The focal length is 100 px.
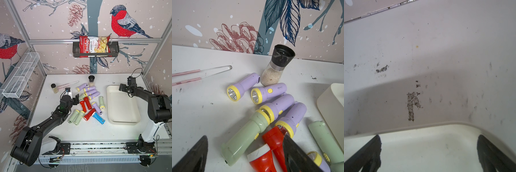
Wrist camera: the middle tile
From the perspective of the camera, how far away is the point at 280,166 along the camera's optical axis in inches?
8.09

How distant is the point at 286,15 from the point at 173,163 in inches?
22.81

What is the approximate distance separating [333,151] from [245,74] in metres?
0.31

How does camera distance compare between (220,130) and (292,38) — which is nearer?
(220,130)

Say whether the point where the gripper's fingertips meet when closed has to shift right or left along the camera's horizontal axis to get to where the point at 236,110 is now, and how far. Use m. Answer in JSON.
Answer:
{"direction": "left", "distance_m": 0.047}

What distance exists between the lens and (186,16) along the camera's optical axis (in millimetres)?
329

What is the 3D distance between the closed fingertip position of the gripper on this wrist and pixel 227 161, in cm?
11.8

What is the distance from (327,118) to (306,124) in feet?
0.22

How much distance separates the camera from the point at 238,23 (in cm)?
40.2

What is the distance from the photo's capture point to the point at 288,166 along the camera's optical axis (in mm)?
90

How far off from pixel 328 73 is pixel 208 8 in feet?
2.08

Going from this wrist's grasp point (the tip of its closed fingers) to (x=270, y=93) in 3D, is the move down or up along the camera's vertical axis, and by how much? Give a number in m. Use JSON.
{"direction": "up", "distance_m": 0.027}

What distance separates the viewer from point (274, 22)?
17.49 inches

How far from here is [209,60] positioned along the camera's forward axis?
0.35 metres

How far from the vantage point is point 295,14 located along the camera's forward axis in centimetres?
44.6

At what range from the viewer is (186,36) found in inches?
14.60

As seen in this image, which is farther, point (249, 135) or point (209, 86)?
point (209, 86)

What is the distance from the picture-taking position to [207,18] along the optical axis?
1.161 ft

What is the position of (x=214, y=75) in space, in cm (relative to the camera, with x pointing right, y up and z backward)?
(-15.1, 3.5, -31.5)

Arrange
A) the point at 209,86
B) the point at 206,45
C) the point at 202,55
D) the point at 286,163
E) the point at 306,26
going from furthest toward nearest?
1. the point at 306,26
2. the point at 206,45
3. the point at 202,55
4. the point at 209,86
5. the point at 286,163

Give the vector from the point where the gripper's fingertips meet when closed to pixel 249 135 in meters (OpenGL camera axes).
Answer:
(-0.006, -0.049, -0.108)

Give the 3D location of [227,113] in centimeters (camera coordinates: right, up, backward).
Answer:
(-8.4, -7.0, -25.0)

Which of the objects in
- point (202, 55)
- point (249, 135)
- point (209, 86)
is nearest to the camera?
point (249, 135)

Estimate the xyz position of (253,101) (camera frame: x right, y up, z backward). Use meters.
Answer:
(-0.016, -0.044, -0.296)

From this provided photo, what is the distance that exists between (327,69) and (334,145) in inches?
17.20

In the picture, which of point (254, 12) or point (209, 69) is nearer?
point (209, 69)

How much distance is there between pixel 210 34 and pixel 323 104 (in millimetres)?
494
